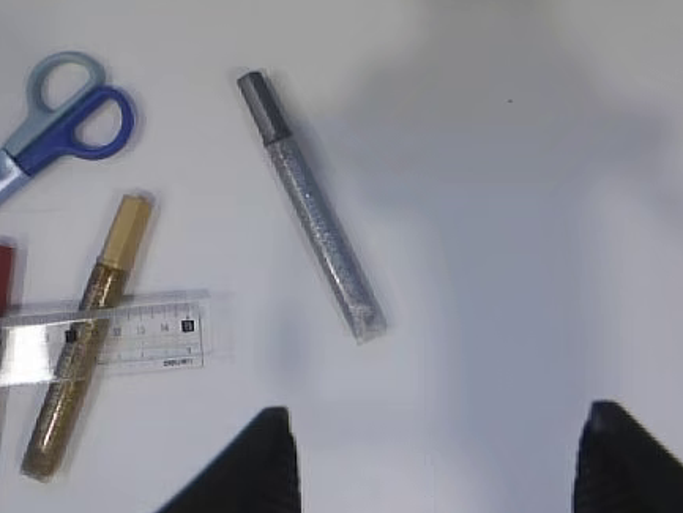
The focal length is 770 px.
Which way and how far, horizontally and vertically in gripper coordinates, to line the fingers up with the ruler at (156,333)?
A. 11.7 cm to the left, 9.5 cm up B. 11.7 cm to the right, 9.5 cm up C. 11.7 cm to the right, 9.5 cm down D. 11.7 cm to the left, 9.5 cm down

D

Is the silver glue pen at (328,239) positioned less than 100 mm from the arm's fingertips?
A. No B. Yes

A

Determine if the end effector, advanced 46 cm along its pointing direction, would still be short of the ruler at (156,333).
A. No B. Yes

A

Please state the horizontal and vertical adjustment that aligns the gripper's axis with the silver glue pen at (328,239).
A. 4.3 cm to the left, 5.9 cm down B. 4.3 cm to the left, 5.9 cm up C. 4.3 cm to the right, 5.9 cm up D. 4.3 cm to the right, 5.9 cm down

A

